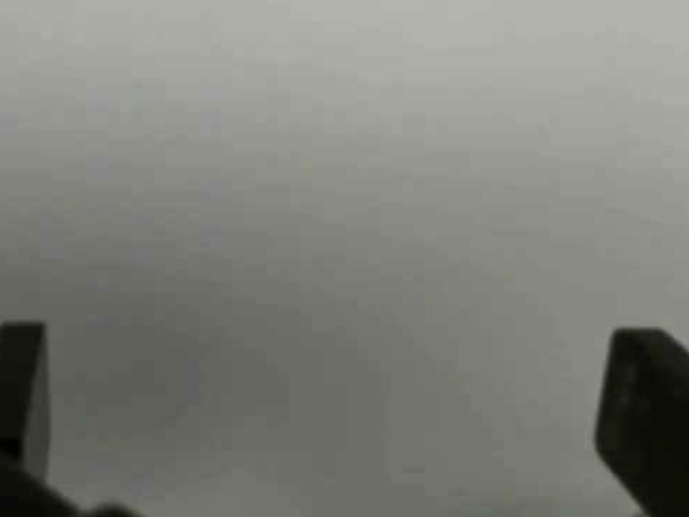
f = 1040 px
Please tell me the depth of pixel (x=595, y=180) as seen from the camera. ~12.6 in
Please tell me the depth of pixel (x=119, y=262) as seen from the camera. ~11.4 in
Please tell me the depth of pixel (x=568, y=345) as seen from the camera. ~12.8 in
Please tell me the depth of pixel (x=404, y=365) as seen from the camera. ~12.3 in
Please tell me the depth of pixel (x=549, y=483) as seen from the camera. ~12.9 in
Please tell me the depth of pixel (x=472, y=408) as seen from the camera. ~12.6 in
